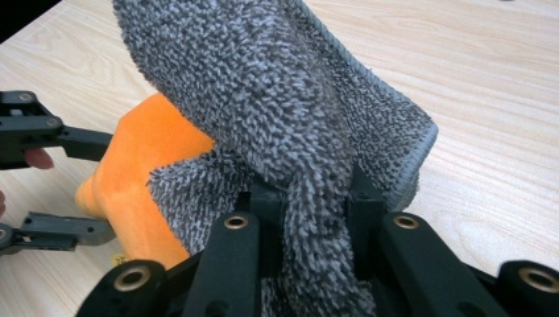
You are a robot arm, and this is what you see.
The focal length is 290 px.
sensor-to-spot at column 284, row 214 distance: 7.8 cm
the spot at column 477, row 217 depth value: 18.1 cm
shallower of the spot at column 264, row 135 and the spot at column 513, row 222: the spot at column 264, row 135
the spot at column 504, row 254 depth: 16.8 cm
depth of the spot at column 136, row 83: 30.7 cm
